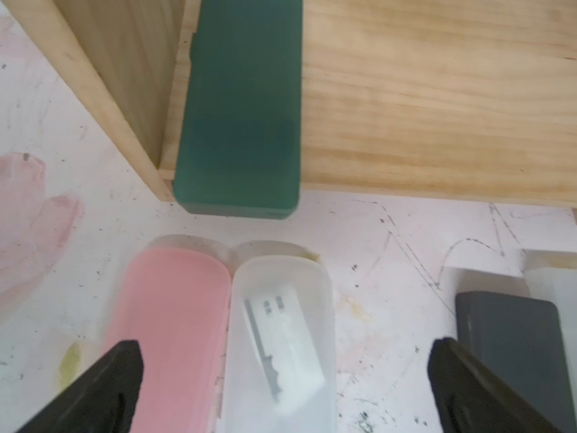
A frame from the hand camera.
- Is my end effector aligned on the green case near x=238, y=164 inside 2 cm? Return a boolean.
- False
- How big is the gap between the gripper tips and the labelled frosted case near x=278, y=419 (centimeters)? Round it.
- 15 cm
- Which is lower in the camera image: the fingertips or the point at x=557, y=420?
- The point at x=557, y=420
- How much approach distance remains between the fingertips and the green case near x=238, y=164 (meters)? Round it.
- 0.09 m
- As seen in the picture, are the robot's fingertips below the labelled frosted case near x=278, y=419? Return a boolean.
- False
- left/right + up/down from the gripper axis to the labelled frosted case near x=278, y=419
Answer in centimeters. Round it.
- 1 cm to the left, 14 cm down
